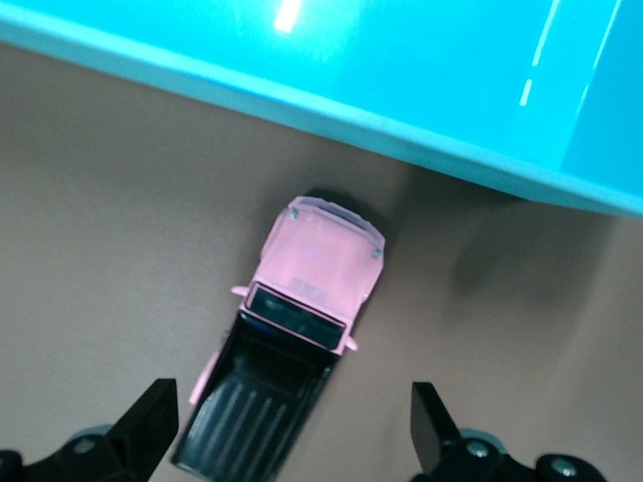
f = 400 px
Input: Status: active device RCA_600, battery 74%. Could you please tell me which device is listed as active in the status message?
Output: The active device is RCA_600.
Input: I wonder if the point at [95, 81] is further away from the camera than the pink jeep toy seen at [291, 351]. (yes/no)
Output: yes
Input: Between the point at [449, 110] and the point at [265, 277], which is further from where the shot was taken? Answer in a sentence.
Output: I'd go with the point at [449, 110].
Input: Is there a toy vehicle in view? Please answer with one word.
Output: Yes
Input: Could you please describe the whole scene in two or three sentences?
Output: A pink and black toy vehicle rests on a plain greyish-beige surface, with its pink front end pointing towards a glossy turquoise plastic object at the top of the view. Two black gripper fingers reach in from the bottom left and bottom right. Soft shadows fall on the surface beneath the turquoise object and around the toy.
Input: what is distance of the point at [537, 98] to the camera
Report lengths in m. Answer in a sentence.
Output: That's 0.189 m.
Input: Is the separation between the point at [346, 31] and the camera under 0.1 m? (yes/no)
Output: no
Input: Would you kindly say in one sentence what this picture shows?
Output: The picture shows a toy vehicle on a plain surface near a bright blue plastic object, with a black gripper's fingers at the bottom edge.
